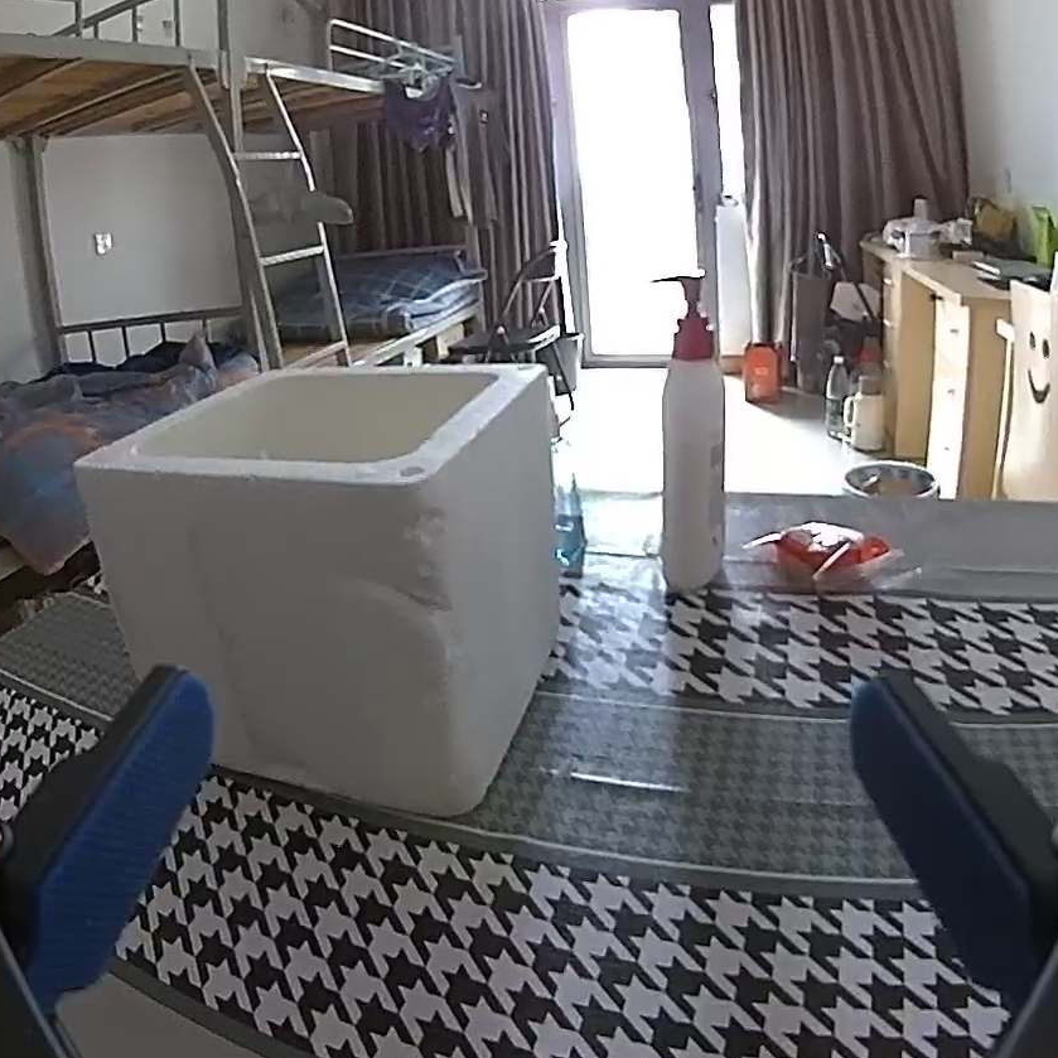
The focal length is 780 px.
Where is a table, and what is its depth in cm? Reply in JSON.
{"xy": [656, 919], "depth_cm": 25.0}
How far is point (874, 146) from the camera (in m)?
3.291
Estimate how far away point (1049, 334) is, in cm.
99.6
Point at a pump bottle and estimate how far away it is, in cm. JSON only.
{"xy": [690, 465], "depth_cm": 45.7}
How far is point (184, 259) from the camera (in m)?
3.117
